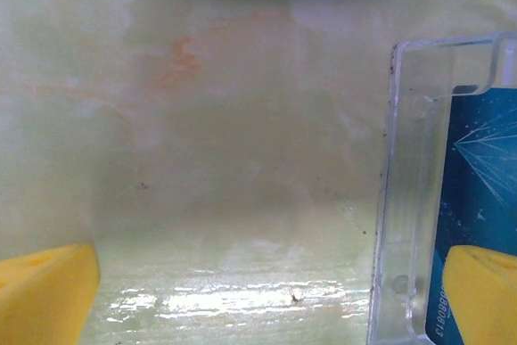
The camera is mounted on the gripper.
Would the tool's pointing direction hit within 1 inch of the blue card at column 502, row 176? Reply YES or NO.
NO.
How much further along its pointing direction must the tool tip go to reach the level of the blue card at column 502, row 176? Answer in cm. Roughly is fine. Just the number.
1
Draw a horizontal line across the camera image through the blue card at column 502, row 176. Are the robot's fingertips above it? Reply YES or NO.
NO.
